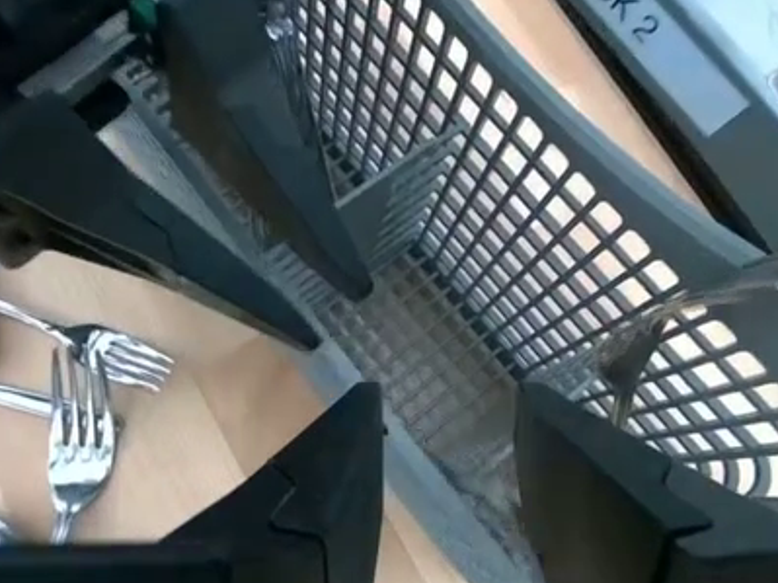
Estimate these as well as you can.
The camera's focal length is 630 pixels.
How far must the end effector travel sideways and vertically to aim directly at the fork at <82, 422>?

15.0 cm left / 9.3 cm down.

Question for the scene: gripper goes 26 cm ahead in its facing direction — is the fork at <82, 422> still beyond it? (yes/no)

No.

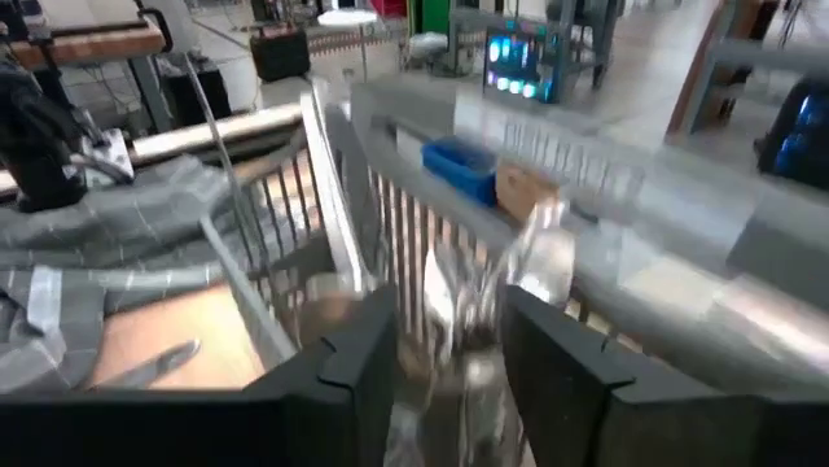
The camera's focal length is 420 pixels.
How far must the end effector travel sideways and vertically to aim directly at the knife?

21.2 cm left / 15.2 cm down.

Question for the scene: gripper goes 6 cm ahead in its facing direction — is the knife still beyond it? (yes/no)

Yes.

